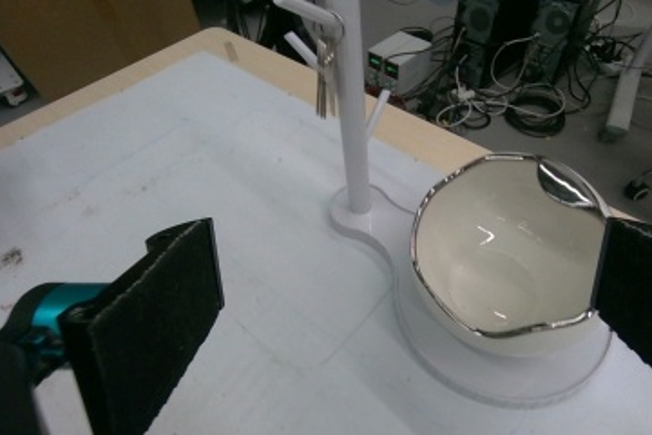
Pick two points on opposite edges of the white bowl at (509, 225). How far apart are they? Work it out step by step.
Physical size: about 13.1 cm
Edge pixels: (496, 352), (516, 154)
Size in the image = sqrt((516 - 496)^2 + (352 - 154)^2) = 199 px
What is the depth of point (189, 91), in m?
0.524
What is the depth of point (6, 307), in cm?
33.4
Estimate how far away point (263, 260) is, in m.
0.351
